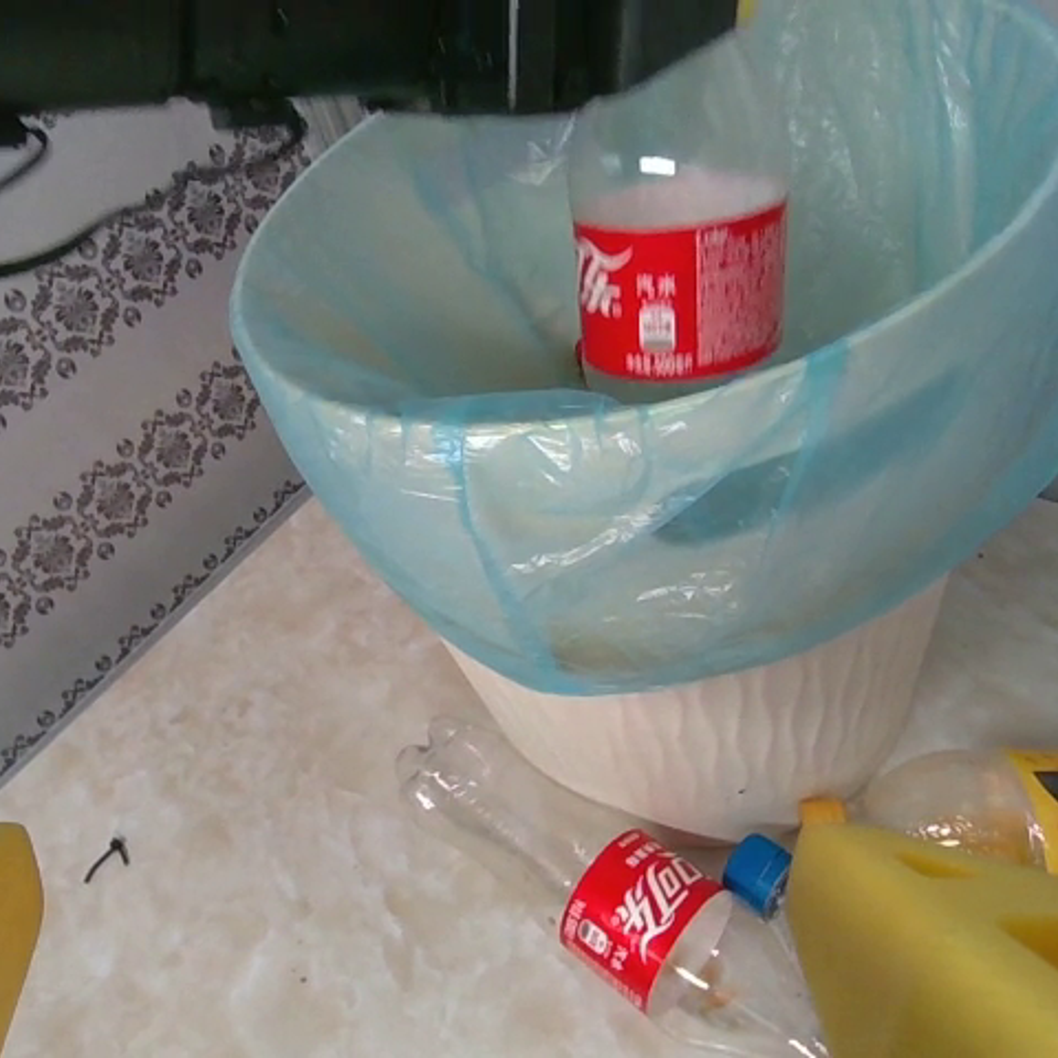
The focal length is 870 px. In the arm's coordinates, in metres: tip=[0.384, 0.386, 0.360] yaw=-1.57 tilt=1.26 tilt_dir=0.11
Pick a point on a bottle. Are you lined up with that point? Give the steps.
Bottle: at (638, 913)
Spot straight below the gripper: below the picture
Gap right in the picture ≈ 0.002 m
Gap up in the picture ≈ 0.101 m
Picture right, in the arm's axes = (cos(yaw), sin(yaw)) = (cos(-1.57), sin(-1.57)) = (0.001, -1.000)
Picture up, in the arm's axes = (-sin(yaw), cos(yaw)) = (1.000, 0.001)
Move = gap right * picture right + gap up * picture up = 0.002 * (0.001, -1.000) + 0.101 * (1.000, 0.001) = (0.101, -0.002) m
New position = tip + move = (0.384, 0.386) + (0.101, -0.002) = (0.485, 0.384) m
Length of the move = sqrt(0.101^2 + (-0.002)^2) = 0.101 m
Lined up (within 0.02 m)? 0.101 >= 0.02, so no
